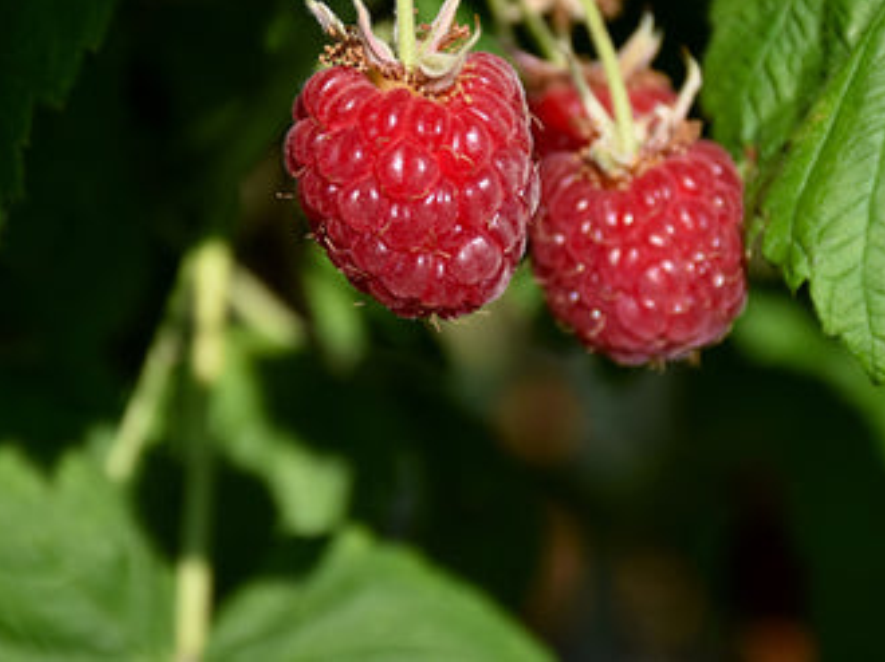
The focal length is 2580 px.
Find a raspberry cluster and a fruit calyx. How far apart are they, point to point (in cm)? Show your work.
Raspberry cluster: at (521, 186), depth ≈ 20.9 cm
Fruit calyx: at (384, 57), depth ≈ 20.7 cm
Offset in the image plane ≈ 1.5 cm
Depth offset = 20.9 - 20.7 = 0.2 cm
Straight-line distance = √(offset in the image plane² + depth offset²) = √(1.5² + 0.2²) = 1.5 cm
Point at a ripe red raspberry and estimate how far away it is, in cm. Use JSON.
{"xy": [414, 172], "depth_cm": 20.5}
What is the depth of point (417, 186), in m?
0.205
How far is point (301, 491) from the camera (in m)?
0.309
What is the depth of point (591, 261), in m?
0.229
